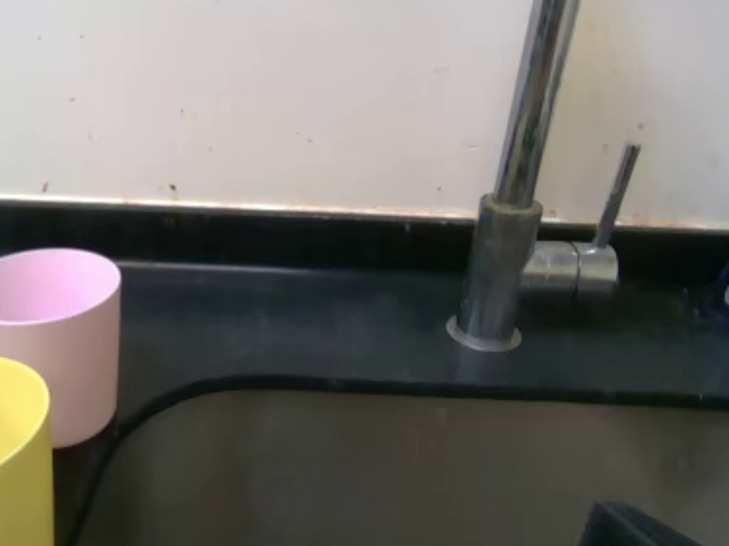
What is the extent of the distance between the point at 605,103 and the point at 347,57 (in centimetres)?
18.7

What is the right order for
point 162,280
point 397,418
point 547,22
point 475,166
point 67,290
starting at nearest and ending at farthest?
1. point 67,290
2. point 547,22
3. point 397,418
4. point 162,280
5. point 475,166

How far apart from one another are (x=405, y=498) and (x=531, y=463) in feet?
0.262

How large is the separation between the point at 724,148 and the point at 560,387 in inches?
9.52

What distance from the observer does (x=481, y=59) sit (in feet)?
1.499

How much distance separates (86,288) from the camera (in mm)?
308

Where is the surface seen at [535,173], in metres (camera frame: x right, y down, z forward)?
(0.096, -0.056, 0.385)

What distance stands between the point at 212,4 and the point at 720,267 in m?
0.421

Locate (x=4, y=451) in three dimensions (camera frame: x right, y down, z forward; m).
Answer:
(-0.148, 0.074, 0.241)

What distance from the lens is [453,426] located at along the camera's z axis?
1.255 feet

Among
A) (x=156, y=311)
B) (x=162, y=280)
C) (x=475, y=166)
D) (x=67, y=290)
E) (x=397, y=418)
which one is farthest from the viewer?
(x=475, y=166)

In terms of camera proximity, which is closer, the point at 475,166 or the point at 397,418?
the point at 397,418

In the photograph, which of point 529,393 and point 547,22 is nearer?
point 547,22

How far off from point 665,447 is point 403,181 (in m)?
0.243

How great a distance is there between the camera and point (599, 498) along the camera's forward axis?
35.9 centimetres

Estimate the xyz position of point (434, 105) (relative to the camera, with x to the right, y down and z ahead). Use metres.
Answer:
(0.047, -0.118, 0.466)

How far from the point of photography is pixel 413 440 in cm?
37.6

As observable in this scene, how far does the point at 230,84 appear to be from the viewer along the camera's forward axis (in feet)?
1.450

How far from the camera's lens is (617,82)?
0.478 meters

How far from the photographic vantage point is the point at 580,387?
15.57 inches

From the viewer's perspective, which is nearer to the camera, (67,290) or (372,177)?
(67,290)

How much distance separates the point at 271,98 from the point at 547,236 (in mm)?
228

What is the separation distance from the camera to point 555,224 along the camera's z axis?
0.508 metres
